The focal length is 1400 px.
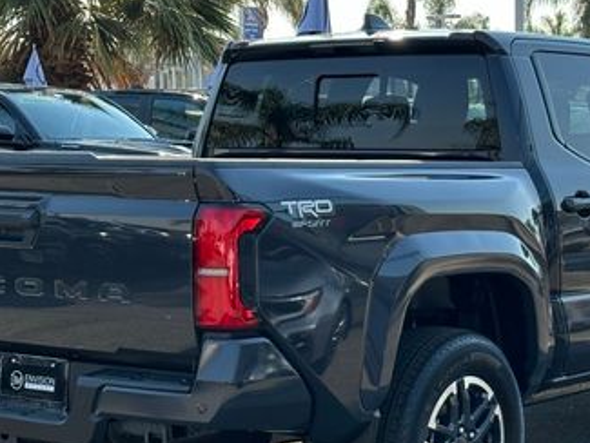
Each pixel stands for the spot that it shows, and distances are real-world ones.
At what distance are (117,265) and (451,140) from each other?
5.63 ft

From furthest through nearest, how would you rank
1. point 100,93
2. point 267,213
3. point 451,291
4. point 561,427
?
1. point 100,93
2. point 561,427
3. point 451,291
4. point 267,213

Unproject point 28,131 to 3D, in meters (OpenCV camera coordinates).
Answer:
(-2.10, -0.71, 11.14)

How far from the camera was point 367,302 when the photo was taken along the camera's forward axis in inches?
170

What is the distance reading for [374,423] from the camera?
14.3 feet

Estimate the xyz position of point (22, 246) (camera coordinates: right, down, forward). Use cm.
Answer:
(-84, 8, 436)

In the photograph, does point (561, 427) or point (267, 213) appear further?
point (561, 427)

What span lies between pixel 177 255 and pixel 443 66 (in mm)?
1792

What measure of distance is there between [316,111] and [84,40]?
13428 mm

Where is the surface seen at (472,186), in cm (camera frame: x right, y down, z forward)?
(61, -12, 481)

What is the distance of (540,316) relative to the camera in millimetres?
5055

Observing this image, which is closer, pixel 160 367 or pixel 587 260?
pixel 160 367

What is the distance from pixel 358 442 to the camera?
436 centimetres

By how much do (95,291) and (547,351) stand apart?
1805 millimetres

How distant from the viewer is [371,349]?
431cm

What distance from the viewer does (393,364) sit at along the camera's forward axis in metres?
4.40

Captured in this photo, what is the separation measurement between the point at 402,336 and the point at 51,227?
1.22m

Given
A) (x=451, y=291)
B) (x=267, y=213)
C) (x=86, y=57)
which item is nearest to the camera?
(x=267, y=213)

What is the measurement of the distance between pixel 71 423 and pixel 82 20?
48.9ft

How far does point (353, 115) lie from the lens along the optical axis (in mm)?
5595

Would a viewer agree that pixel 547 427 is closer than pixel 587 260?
No

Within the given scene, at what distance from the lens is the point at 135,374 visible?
4.18m

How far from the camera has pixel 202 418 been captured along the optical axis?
13.1 ft
